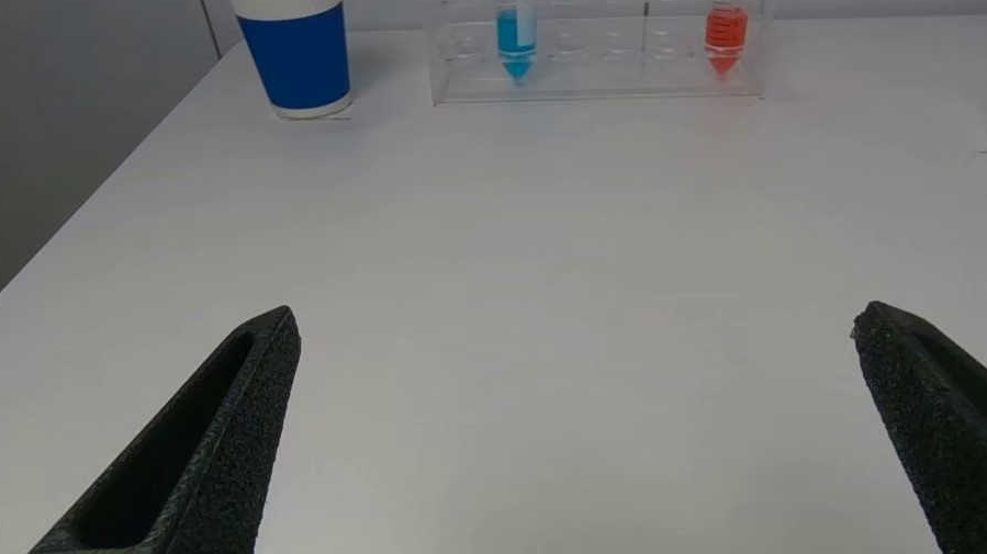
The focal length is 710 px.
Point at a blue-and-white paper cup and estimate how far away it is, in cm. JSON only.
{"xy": [304, 76], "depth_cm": 47.9}
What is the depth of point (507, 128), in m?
0.485
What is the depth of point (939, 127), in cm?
46.7
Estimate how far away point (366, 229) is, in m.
0.393
